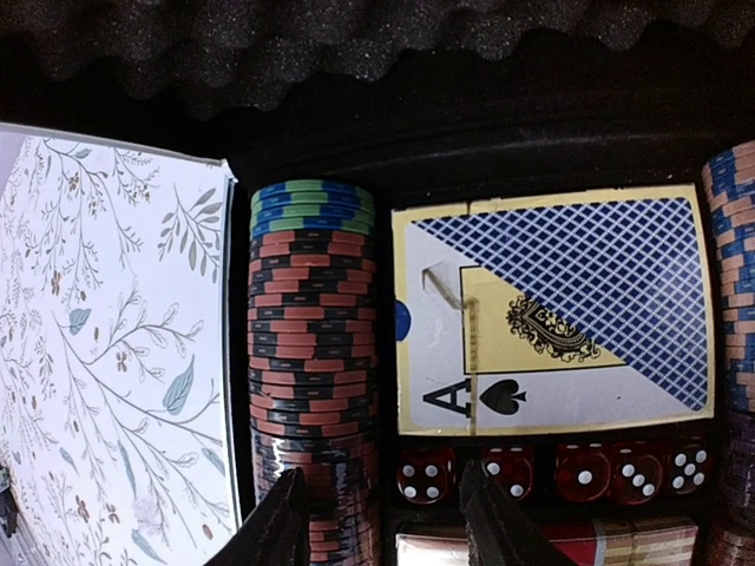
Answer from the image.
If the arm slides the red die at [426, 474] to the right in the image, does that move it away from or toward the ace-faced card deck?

toward

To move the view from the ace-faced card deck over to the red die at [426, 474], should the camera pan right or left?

left

